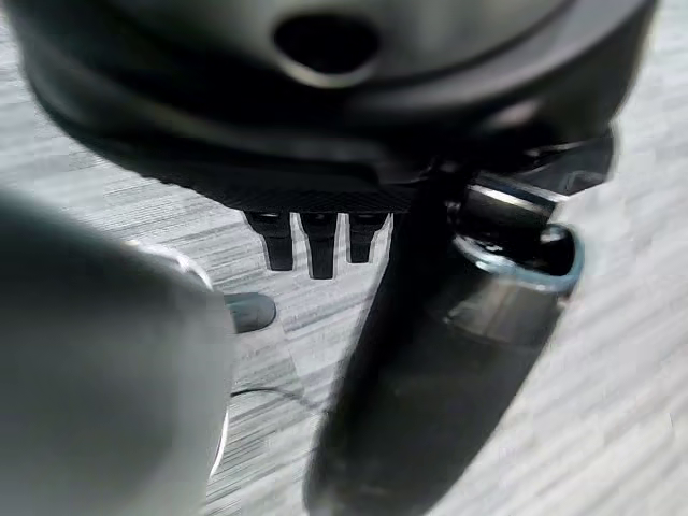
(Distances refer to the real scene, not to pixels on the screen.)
Distance from the spot at pixel <291, 426> to the spot at pixel <329, 181>? Answer: 62.1 centimetres
How far from the spot at pixel <611, 416> is the spot at pixel <46, 180>? Answer: 126.9 centimetres
Tell me the distance from the camera to the spot at pixel <329, 181>. Answer: 6.8 centimetres
How much distance separates the camera from the spot at pixel <647, 492>? Answer: 86.3 centimetres
